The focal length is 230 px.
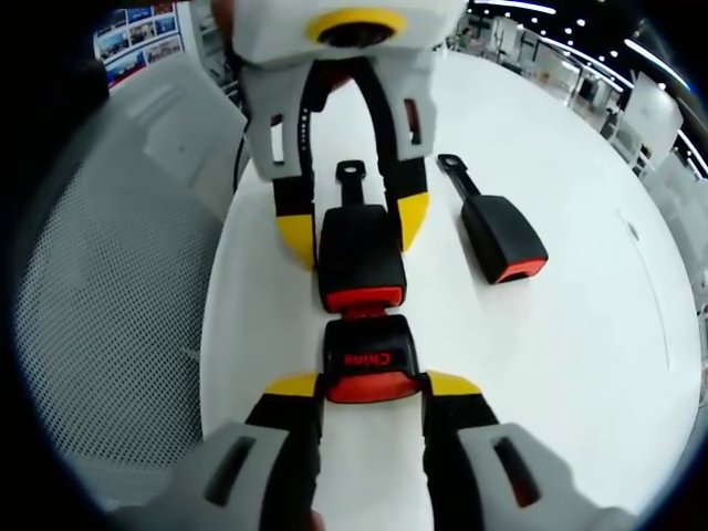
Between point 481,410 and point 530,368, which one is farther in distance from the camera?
point 530,368

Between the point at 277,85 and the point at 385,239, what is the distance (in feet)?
0.354

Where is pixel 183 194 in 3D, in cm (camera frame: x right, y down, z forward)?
(-20.9, -8.9, 20.4)

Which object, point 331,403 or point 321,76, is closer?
point 321,76

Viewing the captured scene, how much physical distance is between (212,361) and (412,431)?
0.466 feet

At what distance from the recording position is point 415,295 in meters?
0.155

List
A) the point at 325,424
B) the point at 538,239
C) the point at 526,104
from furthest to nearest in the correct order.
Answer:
1. the point at 526,104
2. the point at 538,239
3. the point at 325,424

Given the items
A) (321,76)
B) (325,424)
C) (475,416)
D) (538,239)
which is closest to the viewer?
(475,416)

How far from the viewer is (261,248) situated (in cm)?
17.8

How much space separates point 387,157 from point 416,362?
110 millimetres

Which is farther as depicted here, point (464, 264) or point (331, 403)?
point (464, 264)

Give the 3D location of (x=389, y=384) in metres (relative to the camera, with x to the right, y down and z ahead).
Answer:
(0.014, 0.056, 0.105)

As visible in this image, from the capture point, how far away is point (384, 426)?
11.6cm

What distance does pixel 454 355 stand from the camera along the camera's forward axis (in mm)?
135

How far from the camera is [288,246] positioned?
0.178 meters

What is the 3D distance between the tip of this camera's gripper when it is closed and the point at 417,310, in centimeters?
5.4

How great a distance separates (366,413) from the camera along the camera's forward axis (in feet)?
0.395

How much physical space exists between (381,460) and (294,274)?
139 millimetres

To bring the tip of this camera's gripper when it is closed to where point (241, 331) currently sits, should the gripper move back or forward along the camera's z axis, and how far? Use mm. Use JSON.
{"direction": "forward", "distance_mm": 20}

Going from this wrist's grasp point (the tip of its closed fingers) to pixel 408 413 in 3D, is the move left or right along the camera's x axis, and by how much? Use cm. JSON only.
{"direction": "right", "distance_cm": 2.4}

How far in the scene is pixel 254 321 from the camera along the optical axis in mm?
149

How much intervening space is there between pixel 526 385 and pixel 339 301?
0.470 feet

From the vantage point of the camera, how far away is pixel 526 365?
0.414ft

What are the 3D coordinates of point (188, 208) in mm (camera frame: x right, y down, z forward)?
(-197, -70, 205)

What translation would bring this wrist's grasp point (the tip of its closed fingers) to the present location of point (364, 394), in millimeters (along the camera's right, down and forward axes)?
(-3, -1, -21)

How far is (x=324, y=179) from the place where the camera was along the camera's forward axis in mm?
214

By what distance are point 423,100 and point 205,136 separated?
276mm
